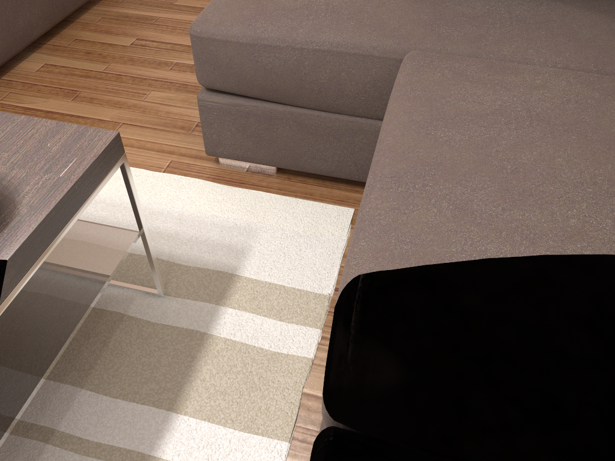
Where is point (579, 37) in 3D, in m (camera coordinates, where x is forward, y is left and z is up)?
(1.43, -0.73, 0.52)

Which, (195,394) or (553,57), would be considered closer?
(195,394)

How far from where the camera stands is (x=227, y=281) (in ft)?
5.08

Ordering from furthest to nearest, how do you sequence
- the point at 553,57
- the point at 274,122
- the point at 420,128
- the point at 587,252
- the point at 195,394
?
the point at 274,122 → the point at 553,57 → the point at 195,394 → the point at 420,128 → the point at 587,252

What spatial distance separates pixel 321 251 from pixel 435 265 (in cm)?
50

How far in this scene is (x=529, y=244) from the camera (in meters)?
0.88

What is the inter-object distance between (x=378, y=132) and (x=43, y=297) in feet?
3.38

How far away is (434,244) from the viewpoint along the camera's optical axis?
90 centimetres

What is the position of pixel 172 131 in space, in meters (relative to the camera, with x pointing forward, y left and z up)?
(2.08, 0.53, 0.39)

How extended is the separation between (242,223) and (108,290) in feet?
1.48

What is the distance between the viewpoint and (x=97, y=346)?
1388 millimetres

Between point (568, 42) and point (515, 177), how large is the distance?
66 centimetres

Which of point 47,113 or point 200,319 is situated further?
point 47,113

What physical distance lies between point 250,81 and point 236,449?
1033mm

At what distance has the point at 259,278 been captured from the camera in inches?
61.4

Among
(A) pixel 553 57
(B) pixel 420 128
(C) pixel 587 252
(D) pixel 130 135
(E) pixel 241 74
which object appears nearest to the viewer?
(C) pixel 587 252

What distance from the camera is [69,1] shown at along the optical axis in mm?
2645

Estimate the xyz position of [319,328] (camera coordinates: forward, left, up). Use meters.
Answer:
(1.45, -0.03, -0.26)

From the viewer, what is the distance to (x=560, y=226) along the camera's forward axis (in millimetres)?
908

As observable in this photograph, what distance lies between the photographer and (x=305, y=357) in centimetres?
138

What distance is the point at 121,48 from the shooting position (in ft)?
8.41

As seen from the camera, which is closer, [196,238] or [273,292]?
[273,292]

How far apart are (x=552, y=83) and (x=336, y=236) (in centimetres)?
74
